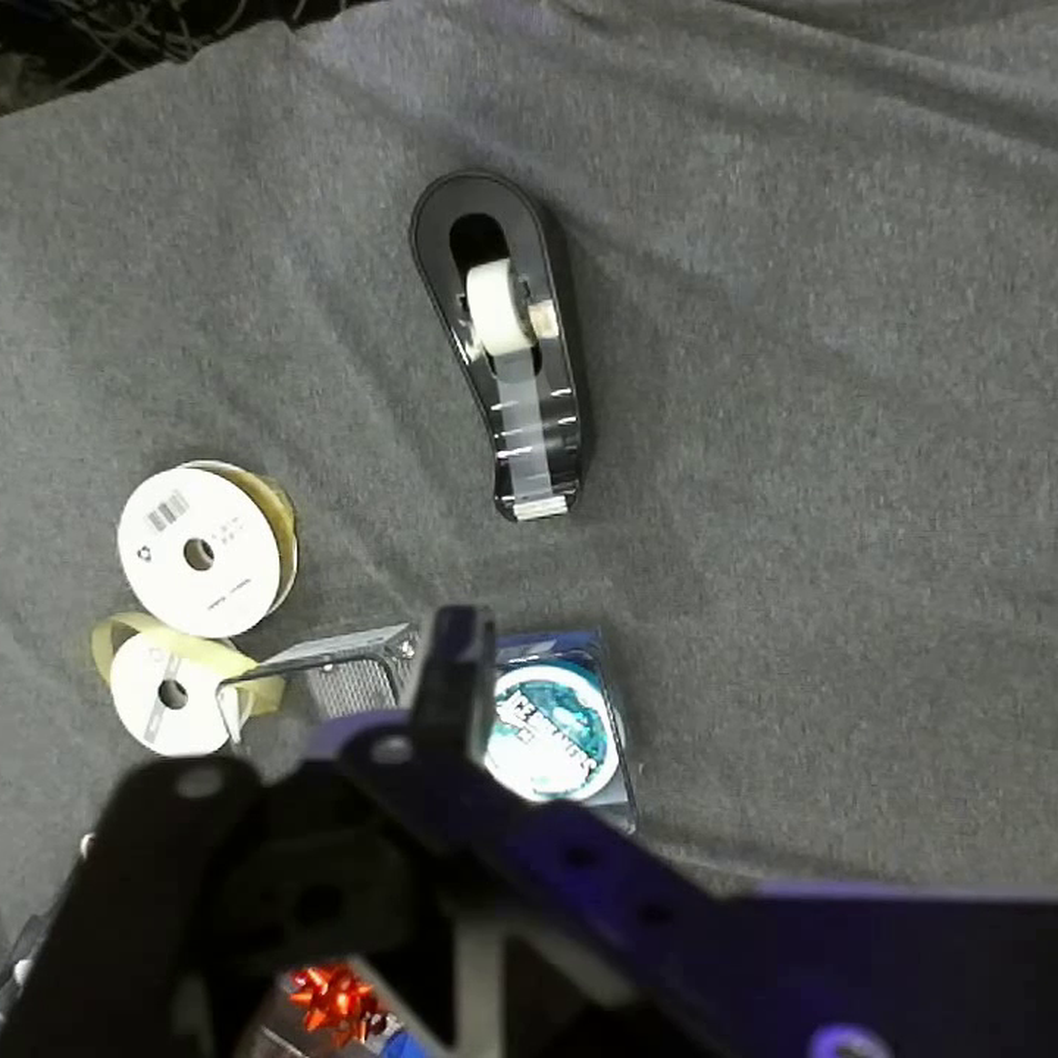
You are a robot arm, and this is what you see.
Operator: Supposing the image were spun a quarter turn twice, would the tape roll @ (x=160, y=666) lie to the right or left of the black tape dispenser?
Robot: right
Operator: In a horizontally flipped copy of this photo, which side would the tape roll be on compared with the black tape dispenser, left or right?
Robot: right
